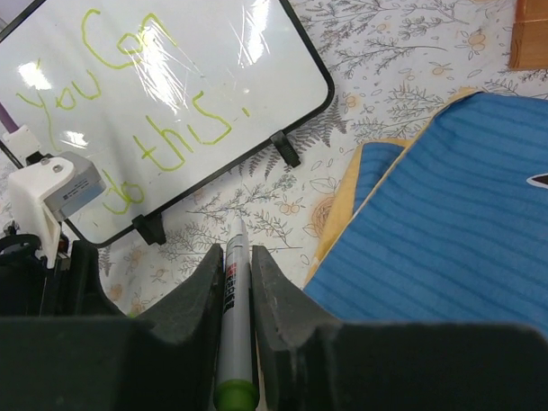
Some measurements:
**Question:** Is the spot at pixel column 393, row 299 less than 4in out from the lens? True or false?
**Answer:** False

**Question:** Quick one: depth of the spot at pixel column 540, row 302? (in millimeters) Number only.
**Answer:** 240

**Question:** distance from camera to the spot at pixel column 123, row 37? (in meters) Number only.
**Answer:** 0.321

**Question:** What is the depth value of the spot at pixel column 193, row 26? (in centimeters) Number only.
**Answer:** 31.7

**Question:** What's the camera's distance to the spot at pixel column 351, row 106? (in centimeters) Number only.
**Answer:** 37.7

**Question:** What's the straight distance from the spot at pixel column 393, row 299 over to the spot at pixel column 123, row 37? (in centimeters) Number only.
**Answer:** 29.7

